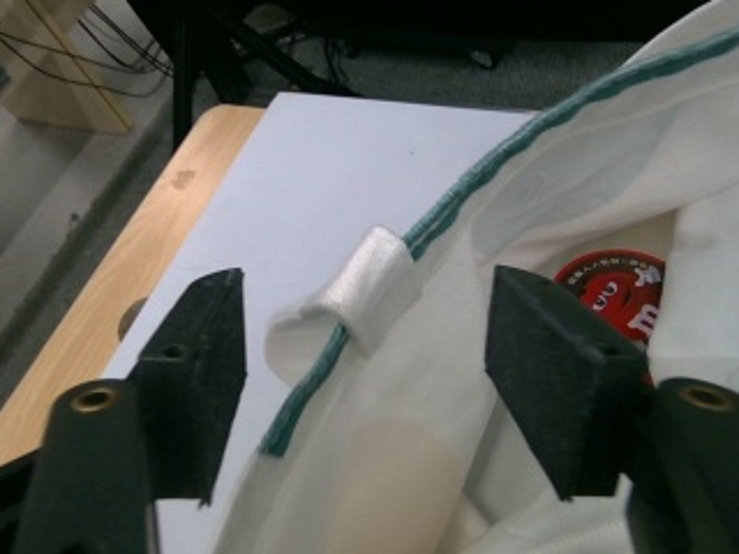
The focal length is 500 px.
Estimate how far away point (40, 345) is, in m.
1.23
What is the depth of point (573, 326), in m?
0.08
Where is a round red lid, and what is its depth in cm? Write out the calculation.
Location: (622, 287)
Endpoints: (587, 254), (657, 309)
Span in the image = √((657 - 587)² + (309 - 254)²) = 89 px
True span ≈ 3.9 cm
Depth = focal length × true span / span in the image = 500 × 3.9 / 89 = 21.9 cm
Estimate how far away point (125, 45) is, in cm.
155.1
